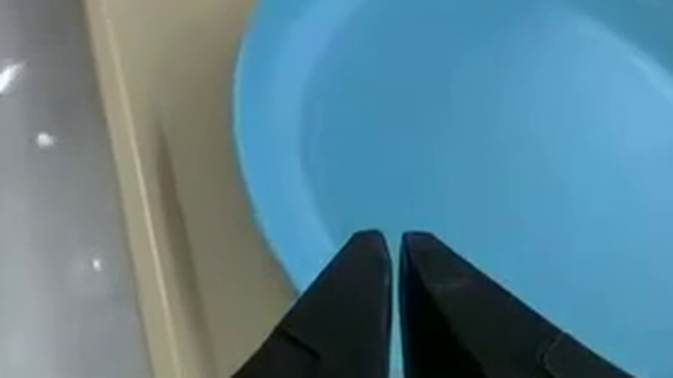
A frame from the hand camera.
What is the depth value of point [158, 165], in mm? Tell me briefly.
Point [158, 165] sits 320 millimeters from the camera.
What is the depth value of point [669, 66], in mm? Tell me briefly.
Point [669, 66] sits 355 millimeters from the camera.
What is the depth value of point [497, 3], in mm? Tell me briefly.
Point [497, 3] sits 358 millimeters from the camera.
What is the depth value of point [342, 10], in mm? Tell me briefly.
Point [342, 10] sits 339 millimeters from the camera.
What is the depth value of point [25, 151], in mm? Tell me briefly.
Point [25, 151] sits 321 millimeters from the camera.
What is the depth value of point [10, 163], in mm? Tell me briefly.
Point [10, 163] sits 318 millimeters from the camera.
